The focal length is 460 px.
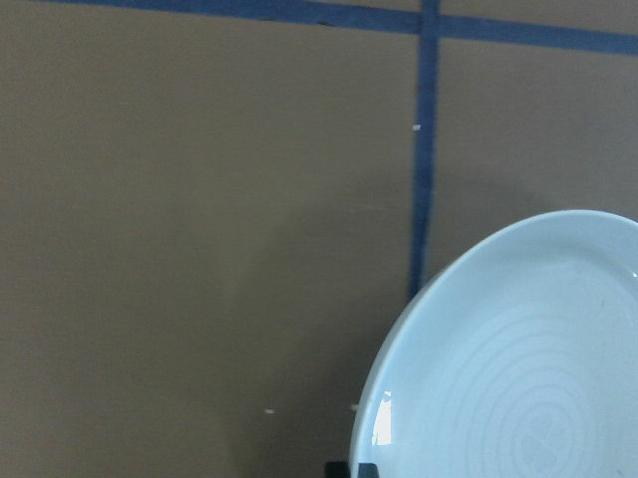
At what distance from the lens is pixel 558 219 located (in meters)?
0.178

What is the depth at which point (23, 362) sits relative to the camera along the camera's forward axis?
0.167 m

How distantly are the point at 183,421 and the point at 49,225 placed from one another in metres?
0.089

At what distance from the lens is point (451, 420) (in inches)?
7.12

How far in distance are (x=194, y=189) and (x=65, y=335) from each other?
2.82 inches

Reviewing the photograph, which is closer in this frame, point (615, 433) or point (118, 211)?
point (118, 211)

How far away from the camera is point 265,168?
182 mm

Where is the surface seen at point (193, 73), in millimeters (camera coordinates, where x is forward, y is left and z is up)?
(177, 48, 65)

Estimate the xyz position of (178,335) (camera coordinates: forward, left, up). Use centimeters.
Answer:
(17.8, 5.4, -3.6)

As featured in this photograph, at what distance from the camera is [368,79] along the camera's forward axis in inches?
7.43

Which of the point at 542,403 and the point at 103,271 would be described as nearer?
the point at 103,271

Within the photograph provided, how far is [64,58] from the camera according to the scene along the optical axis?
0.168 meters

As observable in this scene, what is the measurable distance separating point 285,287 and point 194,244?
39 millimetres

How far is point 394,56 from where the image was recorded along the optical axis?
0.626 feet

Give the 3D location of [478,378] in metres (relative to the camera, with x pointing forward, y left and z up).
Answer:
(0.184, -0.063, -0.055)

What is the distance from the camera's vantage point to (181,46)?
0.576ft

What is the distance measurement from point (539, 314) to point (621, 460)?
0.083m

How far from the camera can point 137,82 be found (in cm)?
17.4

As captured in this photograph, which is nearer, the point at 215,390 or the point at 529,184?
the point at 215,390

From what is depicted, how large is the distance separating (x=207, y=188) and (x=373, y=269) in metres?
0.073

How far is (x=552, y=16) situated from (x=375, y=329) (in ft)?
0.529
